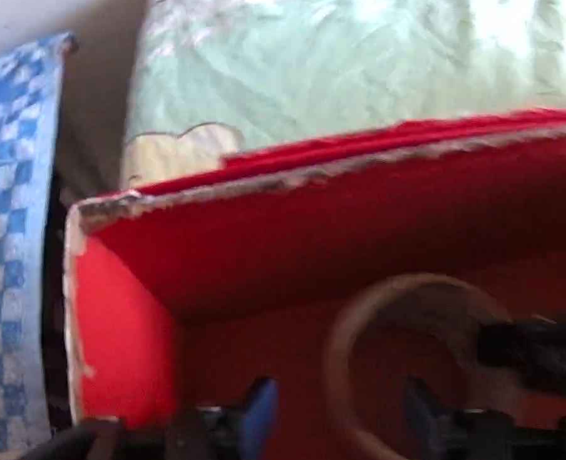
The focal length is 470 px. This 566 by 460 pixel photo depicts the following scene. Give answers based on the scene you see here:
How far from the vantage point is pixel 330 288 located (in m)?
0.233

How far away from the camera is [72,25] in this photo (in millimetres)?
494

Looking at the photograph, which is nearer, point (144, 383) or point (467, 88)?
point (144, 383)

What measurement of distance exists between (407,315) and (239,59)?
0.236 m

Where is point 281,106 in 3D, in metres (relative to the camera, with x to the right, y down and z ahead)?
(-0.002, -0.087, 0.323)

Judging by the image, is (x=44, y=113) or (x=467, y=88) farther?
(x=44, y=113)

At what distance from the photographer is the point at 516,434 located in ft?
0.277

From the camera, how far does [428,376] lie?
22.6cm

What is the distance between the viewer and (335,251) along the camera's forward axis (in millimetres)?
194

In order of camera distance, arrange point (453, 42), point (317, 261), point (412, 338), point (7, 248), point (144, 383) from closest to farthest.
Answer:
1. point (144, 383)
2. point (317, 261)
3. point (412, 338)
4. point (7, 248)
5. point (453, 42)

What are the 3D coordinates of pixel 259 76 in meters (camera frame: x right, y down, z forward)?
(-0.020, -0.116, 0.340)

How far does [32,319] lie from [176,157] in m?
0.145

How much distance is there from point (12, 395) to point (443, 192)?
275 mm

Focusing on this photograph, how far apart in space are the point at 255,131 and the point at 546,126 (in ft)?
0.676

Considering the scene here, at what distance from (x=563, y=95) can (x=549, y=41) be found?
72 millimetres

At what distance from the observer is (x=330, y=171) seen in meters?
0.140

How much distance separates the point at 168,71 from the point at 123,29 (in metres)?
0.232

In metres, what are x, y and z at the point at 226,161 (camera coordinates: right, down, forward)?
(-0.018, -0.021, 0.142)

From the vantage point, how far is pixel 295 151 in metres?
0.142

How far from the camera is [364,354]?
0.235m

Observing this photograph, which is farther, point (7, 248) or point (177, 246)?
point (7, 248)

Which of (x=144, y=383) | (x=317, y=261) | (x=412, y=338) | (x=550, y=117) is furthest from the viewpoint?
(x=412, y=338)

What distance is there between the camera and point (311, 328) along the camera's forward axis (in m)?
0.242
